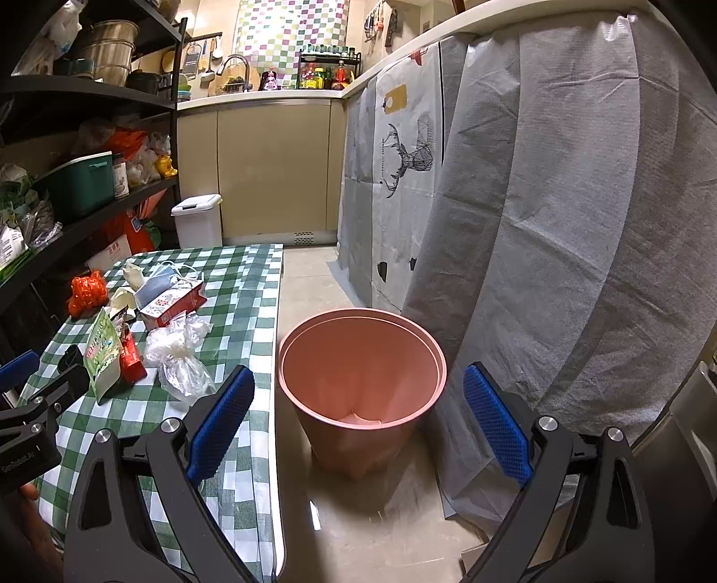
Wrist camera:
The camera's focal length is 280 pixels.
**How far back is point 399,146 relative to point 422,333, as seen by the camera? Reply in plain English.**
I'd say 4.0 in.

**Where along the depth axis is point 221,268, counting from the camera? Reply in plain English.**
Around 21.4 in.

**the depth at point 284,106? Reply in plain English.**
Point 284,106 sits about 41.0 in away.

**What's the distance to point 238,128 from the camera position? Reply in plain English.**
Close to 40.9 in.

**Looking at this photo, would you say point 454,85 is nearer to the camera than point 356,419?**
yes

